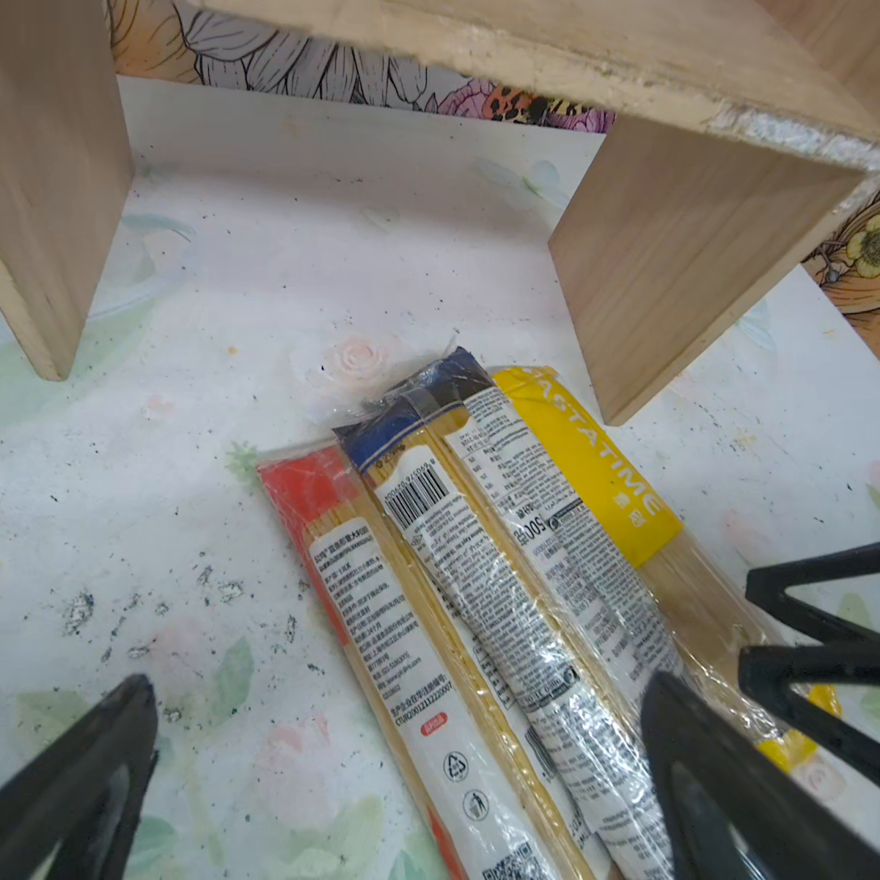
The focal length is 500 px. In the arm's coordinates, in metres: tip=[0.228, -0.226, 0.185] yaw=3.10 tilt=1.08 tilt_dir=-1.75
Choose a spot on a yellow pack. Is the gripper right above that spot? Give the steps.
Yellow pack: pixel (627, 505)
Going straight down, the gripper lands at: (307, 756)
Error right in the image ≈ 0.185 m
Error up in the image ≈ 0.124 m
Image right, in the arm's axes = (cos(yaw), sin(yaw)) = (cos(3.10), sin(3.10)) = (-0.999, 0.042)
Image up, in the arm's axes = (-sin(yaw), cos(yaw)) = (-0.042, -0.999)
Move = error right × image right + error up × image up = 0.185 × (-0.999, 0.042) + 0.124 × (-0.042, -0.999) = (-0.190, -0.116) m
Target = tip + move = (0.228, -0.226) + (-0.190, -0.116) = (0.038, -0.342) m
Distance to move = √((-0.190)² + (-0.116)²) = 0.223 m
Lined up (within 0.02 m)? 0.223 ≥ 0.02, so no
